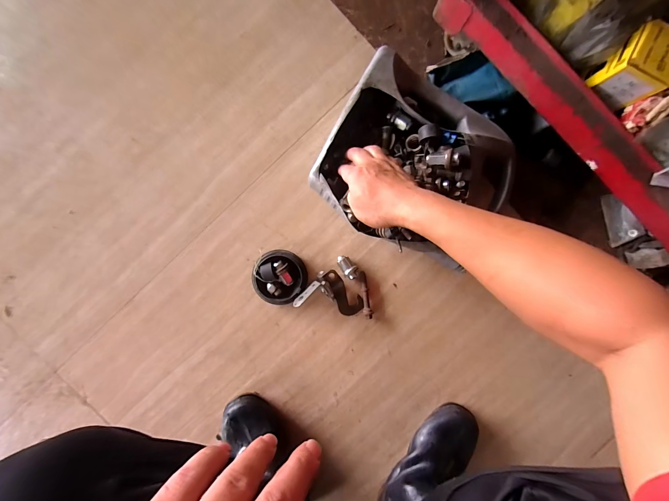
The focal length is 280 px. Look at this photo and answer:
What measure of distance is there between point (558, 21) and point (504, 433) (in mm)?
668

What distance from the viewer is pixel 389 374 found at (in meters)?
0.524

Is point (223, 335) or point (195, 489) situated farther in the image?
point (223, 335)

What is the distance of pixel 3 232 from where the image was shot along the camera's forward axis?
20.09 inches

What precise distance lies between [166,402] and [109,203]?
368 millimetres

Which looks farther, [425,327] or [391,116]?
[425,327]

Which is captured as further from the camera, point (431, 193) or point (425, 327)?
point (425, 327)

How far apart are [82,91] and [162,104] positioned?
0.143 meters

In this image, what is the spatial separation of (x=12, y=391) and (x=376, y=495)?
26.40 inches

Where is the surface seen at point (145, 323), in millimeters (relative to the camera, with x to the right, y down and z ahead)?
(-337, 130, 509)

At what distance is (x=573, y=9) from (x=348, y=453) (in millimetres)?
744

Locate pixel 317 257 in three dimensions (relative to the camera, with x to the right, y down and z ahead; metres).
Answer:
(-0.030, 0.013, 0.511)

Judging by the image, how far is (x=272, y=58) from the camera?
0.503 meters

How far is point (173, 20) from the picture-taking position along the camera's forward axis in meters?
0.505

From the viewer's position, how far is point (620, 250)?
1.692 ft

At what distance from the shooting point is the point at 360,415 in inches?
20.66

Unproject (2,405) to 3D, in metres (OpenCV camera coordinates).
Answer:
(-0.577, 0.271, 0.495)

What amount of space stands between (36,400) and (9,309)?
16.6 cm

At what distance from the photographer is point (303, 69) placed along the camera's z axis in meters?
0.503

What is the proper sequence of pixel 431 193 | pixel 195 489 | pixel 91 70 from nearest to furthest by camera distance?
1. pixel 195 489
2. pixel 431 193
3. pixel 91 70

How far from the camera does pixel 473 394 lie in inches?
21.13

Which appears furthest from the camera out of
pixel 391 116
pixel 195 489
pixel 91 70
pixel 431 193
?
pixel 91 70

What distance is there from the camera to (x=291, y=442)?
50.5cm
